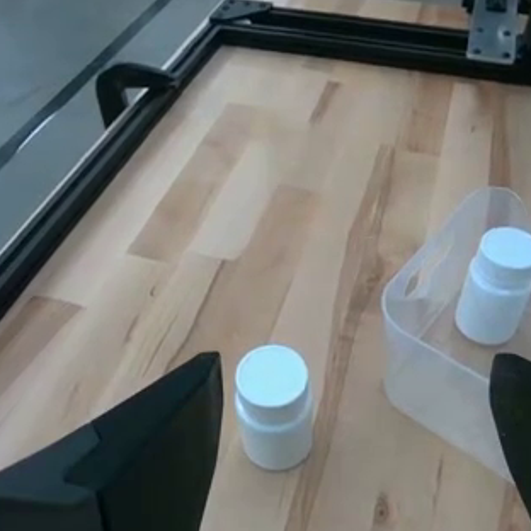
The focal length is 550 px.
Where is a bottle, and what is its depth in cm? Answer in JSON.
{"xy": [499, 283], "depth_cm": 33.4}
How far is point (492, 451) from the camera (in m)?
0.31
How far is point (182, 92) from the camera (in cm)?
61.2
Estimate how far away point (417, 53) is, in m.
0.64
